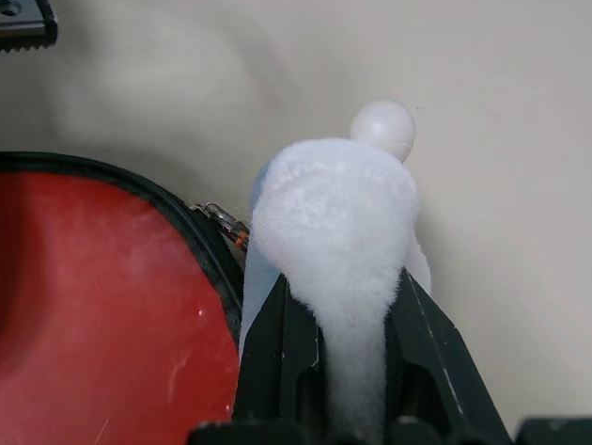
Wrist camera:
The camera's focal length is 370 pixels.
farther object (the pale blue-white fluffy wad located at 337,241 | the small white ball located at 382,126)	small white ball
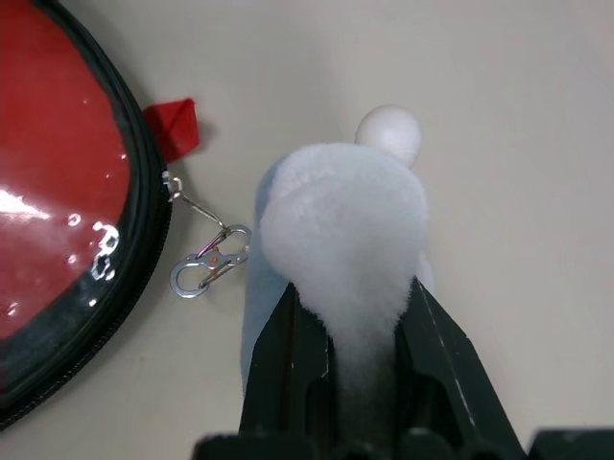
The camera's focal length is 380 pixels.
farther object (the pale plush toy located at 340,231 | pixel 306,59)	pixel 306,59
